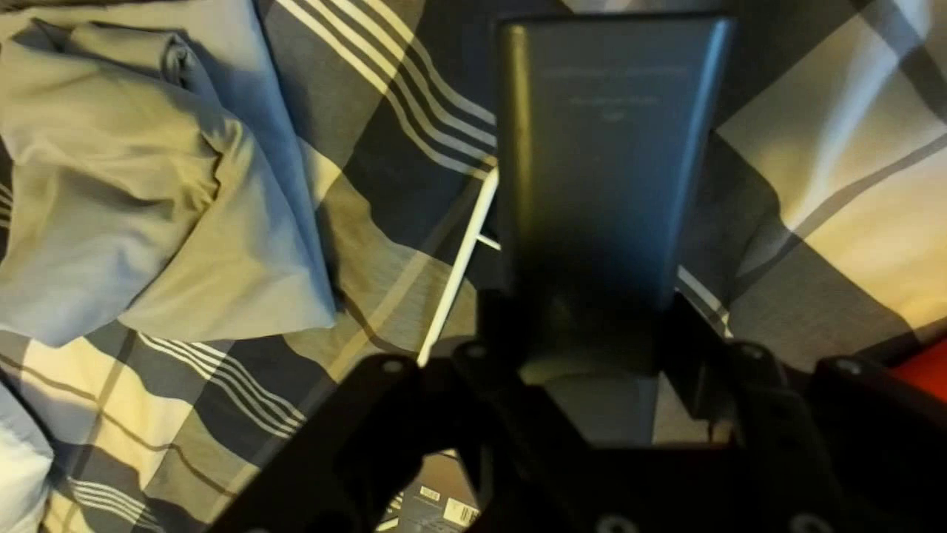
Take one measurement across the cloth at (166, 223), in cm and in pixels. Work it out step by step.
Actual size: about 18.6 cm
Endpoints: (166, 32), (166, 337)
Size in the image = 337 - 32 = 305 px
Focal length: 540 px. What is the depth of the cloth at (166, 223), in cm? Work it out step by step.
Distance = focal length * actual size / size in the image = 540 * 18.6 / 305 = 32.9 cm
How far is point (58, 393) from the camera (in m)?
0.51
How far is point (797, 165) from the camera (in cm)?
24.6
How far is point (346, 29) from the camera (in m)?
0.27
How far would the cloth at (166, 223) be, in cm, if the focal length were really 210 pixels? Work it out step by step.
Distance = focal length * actual size / size in the image = 210 * 18.6 / 305 = 12.8 cm
